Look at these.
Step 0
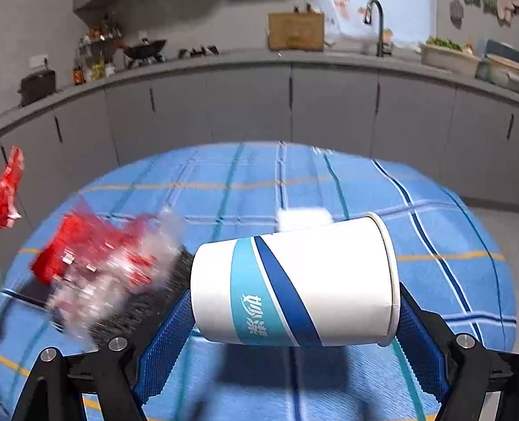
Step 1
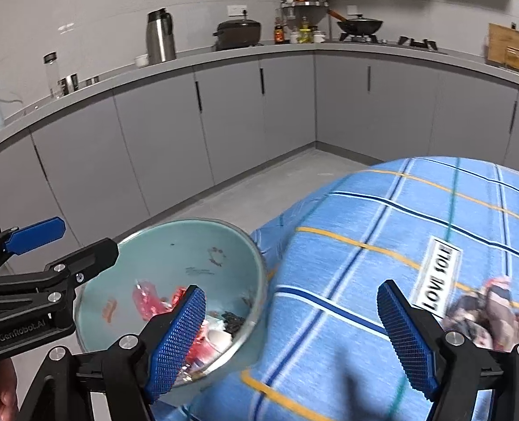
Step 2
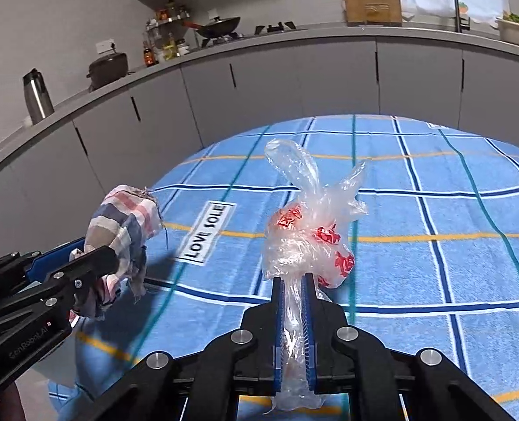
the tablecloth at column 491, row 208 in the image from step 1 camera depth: 26.1 cm.
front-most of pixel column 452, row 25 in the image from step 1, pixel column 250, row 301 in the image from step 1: Pixel column 250, row 301 in the image from step 1.
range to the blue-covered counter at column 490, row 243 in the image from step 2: 18.3 cm.
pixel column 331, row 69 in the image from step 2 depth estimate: 121.2 cm.
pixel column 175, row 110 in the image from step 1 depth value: 115.9 cm.
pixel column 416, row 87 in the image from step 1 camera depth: 113.3 cm.
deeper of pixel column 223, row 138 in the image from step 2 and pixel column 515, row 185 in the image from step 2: Pixel column 223, row 138 in the image from step 2.
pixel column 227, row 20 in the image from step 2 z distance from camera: 148.8 cm.
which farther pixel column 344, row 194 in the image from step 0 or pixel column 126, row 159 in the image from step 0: Pixel column 126, row 159 in the image from step 0.
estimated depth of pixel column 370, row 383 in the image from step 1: 13.7 cm.
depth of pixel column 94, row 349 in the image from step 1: 20.9 cm.
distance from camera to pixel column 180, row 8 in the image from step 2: 174.9 cm.
